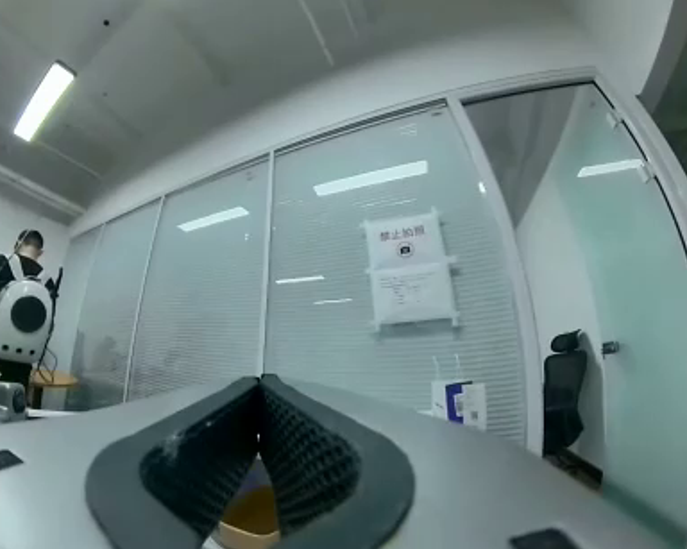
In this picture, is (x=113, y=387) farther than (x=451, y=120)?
Yes

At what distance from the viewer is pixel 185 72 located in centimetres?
183.7

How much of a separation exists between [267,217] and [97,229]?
2395 mm

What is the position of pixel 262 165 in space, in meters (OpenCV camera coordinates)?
(-0.502, -0.708, 1.597)

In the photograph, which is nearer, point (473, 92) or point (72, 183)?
point (473, 92)

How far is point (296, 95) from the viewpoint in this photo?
1699mm

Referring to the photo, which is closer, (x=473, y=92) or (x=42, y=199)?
(x=473, y=92)

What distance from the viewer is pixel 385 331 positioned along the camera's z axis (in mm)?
1123

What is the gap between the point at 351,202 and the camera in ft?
4.352

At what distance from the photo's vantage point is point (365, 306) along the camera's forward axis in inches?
46.07

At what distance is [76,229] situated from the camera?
7.832 ft

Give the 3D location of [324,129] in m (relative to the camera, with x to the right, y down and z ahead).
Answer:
(-0.077, -0.855, 1.481)

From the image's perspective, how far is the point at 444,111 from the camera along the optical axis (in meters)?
1.313

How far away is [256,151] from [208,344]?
1283 mm

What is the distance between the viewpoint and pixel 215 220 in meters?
1.581

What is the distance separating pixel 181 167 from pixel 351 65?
5.281ft

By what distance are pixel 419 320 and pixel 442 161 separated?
73.8 cm

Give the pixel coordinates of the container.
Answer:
(247, 514)
